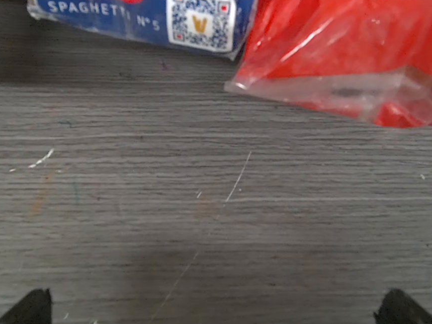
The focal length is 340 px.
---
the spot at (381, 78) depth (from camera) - 88 mm
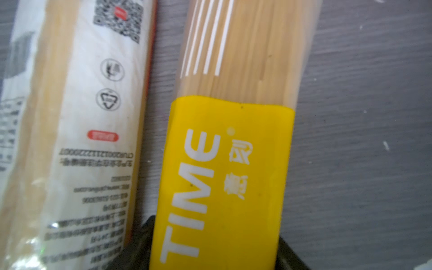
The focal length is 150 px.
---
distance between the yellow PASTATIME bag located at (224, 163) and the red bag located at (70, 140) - 66 mm
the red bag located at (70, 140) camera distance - 64 mm
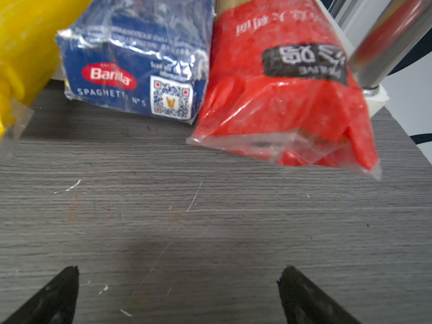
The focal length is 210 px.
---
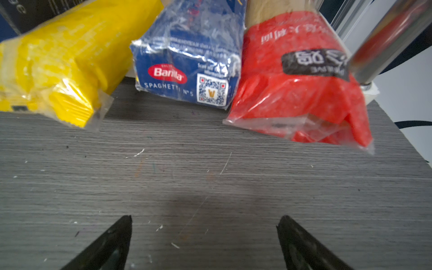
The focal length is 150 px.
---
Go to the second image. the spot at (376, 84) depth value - 96 mm
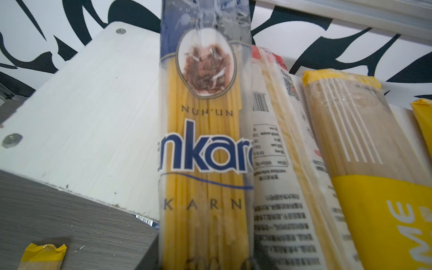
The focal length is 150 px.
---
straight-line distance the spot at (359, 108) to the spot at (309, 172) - 112 mm
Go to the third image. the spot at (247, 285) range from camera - 137 mm
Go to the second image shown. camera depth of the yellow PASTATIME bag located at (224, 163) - 63 mm
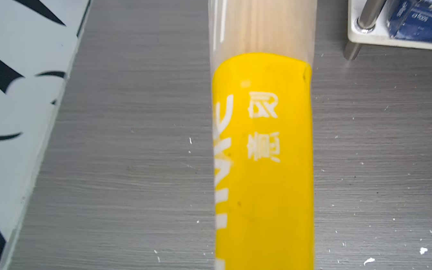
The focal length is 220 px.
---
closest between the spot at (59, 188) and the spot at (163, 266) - The spot at (163, 266)
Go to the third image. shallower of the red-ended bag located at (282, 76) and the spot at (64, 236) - The red-ended bag located at (282, 76)
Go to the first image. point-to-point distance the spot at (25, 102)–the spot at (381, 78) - 164 mm
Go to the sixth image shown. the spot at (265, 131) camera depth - 63 mm
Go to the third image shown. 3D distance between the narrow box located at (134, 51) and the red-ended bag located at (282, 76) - 60 mm
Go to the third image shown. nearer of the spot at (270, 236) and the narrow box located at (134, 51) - The narrow box located at (134, 51)
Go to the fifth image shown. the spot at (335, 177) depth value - 124 mm
